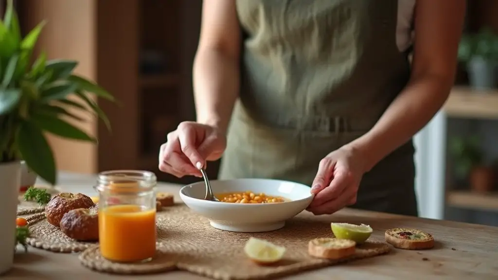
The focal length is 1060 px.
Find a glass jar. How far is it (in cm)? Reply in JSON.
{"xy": [127, 215], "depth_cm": 146.3}
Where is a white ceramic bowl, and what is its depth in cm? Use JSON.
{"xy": [248, 211], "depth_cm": 158.7}
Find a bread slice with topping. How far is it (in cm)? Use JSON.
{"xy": [331, 248], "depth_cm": 148.5}
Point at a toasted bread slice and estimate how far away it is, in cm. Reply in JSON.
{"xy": [409, 238], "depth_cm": 157.3}
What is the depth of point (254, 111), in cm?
211.0
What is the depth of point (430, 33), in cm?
190.2
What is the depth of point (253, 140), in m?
2.098
